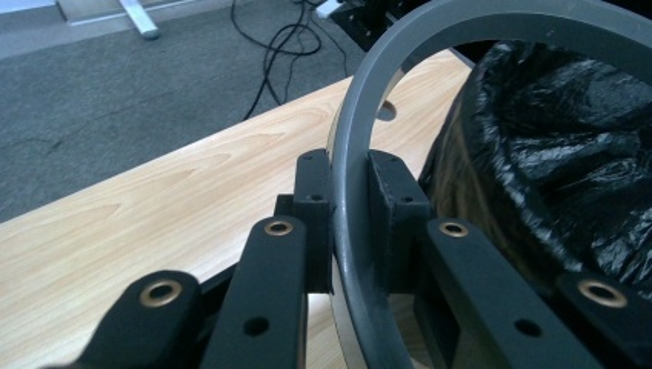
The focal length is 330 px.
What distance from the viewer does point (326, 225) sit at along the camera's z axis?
0.273 ft

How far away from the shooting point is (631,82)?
25.6 centimetres

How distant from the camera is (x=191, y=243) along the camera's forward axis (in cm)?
38.1

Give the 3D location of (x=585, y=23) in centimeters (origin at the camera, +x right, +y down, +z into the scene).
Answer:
(13.2, -8.2, 16.9)

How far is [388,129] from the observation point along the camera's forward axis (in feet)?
1.753

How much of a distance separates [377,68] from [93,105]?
1.376 m

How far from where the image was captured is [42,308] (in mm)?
321

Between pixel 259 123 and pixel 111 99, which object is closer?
pixel 259 123

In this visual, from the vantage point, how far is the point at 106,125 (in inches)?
45.23

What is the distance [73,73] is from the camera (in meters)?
1.232

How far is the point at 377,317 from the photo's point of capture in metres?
0.083

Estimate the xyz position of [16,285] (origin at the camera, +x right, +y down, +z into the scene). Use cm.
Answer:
(-30.5, 9.9, 32.6)

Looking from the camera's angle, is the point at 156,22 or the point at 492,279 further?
the point at 156,22

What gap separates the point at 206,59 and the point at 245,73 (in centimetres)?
17.3

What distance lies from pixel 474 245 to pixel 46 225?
0.444 meters

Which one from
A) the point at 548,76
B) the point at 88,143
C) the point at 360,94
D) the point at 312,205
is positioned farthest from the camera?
the point at 88,143
